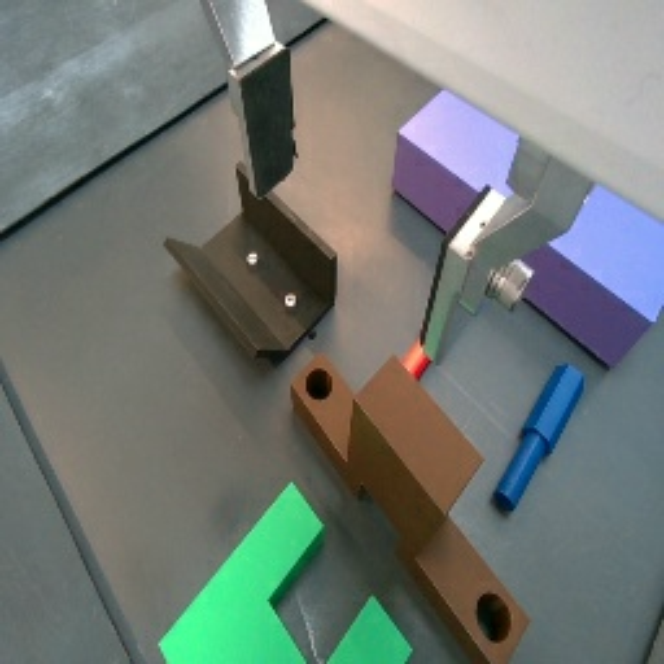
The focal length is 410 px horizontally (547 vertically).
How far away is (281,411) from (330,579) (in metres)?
0.099

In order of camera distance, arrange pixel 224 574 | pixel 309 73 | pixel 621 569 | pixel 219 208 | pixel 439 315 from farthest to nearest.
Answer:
pixel 309 73 → pixel 219 208 → pixel 621 569 → pixel 224 574 → pixel 439 315

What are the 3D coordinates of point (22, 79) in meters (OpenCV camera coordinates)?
(-0.295, -0.184, 0.391)

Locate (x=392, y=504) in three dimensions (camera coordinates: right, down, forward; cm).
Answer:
(3.9, 7.4, 23.1)

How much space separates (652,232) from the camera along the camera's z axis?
1.046 feet

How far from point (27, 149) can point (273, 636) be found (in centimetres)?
40.8

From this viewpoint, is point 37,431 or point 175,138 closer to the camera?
point 37,431

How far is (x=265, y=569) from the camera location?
9.40 inches

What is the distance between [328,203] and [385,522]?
0.785 feet

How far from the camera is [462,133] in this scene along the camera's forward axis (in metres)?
0.372

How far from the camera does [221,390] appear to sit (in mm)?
322

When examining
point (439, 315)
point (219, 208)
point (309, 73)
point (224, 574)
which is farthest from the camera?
point (309, 73)

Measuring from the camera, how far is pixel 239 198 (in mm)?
414

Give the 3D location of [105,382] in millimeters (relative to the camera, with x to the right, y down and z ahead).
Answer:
(-178, 31, 326)

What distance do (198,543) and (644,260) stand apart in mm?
364

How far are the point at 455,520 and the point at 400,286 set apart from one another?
0.512ft

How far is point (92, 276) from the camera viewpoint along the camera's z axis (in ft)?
1.222

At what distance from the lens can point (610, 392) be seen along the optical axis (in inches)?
12.61

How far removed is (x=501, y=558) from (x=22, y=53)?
0.535 m

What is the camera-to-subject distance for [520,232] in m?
0.097

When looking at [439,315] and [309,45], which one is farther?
[309,45]

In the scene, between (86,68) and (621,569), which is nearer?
(621,569)

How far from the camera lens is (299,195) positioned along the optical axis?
16.35 inches
